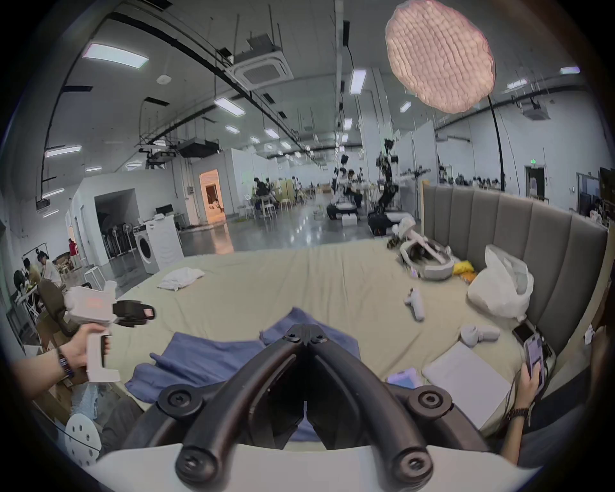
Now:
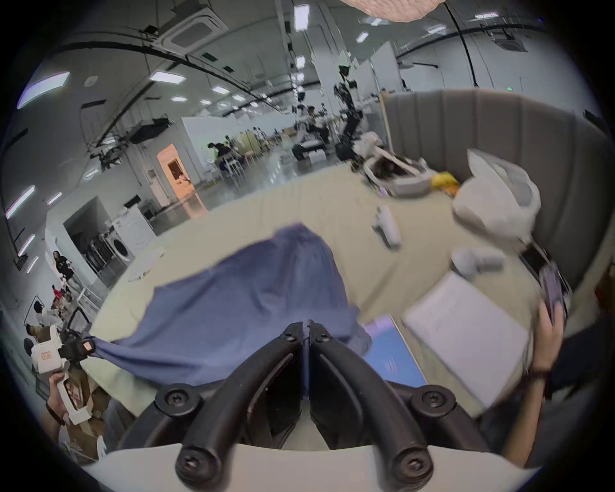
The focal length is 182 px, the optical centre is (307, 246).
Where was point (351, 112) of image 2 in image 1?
[388, 185]
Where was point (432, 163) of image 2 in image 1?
[456, 250]
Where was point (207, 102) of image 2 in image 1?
[256, 140]
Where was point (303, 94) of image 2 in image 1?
[346, 158]
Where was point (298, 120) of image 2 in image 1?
[337, 182]
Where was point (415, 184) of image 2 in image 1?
[441, 271]
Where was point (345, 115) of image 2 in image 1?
[382, 187]
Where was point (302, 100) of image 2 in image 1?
[344, 163]
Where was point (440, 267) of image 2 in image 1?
[452, 338]
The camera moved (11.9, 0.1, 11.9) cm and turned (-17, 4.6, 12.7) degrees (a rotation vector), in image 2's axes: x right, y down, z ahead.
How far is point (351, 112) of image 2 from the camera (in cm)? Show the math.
In image 1: (388, 185)
Lens distortion: too large to triangulate
Depth by eye ≈ 205.2 cm
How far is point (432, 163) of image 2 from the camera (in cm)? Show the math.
In image 1: (456, 250)
Lens distortion: too large to triangulate
Depth by eye ≈ 59.2 cm
